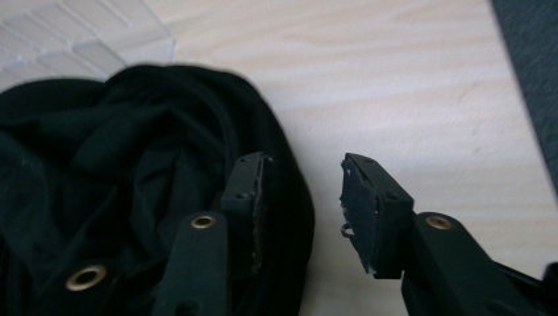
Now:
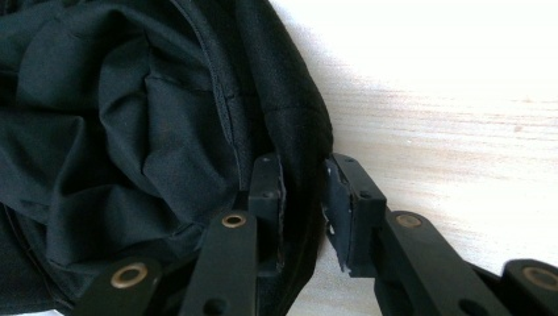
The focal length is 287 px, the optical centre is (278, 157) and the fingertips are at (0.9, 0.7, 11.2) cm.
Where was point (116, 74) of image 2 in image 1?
[154, 156]
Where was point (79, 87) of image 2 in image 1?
[120, 164]
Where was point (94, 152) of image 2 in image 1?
[116, 216]
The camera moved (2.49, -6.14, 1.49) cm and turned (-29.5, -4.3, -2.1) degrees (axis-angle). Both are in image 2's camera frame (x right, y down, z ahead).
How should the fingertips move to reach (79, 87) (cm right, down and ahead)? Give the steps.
Match in image 1: (120, 164)
Lens distortion: small
Without the rotation = (120, 164) rotated by (29.5, 4.3, 2.1) degrees = (131, 0)
Shift in y = 0 - 87 = -87 px
Pixels from centre = 0 - 157 = -157 px
Depth = (focal length × move down - pixels from centre × move ahead) / shift = (287 × (-6.14) - (-157) × 1.49) / (-87) = (-1762.18 - (-233.93)) / (-87) = -1528.25 / (-87) = 17.6 cm
Right of the camera = (x - centre x) × depth / focal length = (79 - 278) × 17.6 / 287 = -12.2 cm
Down from the camera = (y - centre y) × depth / focal length = (87 - 157) × 17.6 / 287 = -4.3 cm
Offset = (right, down, depth) - fingertips = (-12.2, -4.3, 17.6) - (0.9, 0.7, 11.2) = (-13.1, -5.0, 6.4) cm
If I closed now, would that point be between the fingertips? no
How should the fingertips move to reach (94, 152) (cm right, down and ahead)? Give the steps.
Match in image 1: (116, 216)
Lens distortion: small
Without the rotation = (116, 216) rotated by (29.5, 4.3, 2.1) degrees = (139, 59)
Shift in y = 59 - 152 = -93 px
Pixels from centre = 59 - 157 = -98 px
Depth = (focal length × move down - pixels from centre × move ahead) / shift = (287 × (-6.14) - (-98) × 1.49) / (-93) = (-1762.18 - (-146.02)) / (-93) = -1616.16 / (-93) = 17.4 cm
Right of the camera = (x - centre x) × depth / focal length = (94 - 278) × 17.4 / 287 = -11.2 cm
Down from the camera = (y - centre y) × depth / focal length = (152 - 157) × 17.4 / 287 = -0.3 cm
Offset = (right, down, depth) - fingertips = (-11.2, -0.3, 17.4) - (0.9, 0.7, 11.2) = (-12.1, -1.0, 6.2) cm
If I closed now, would that point be between the fingertips? no
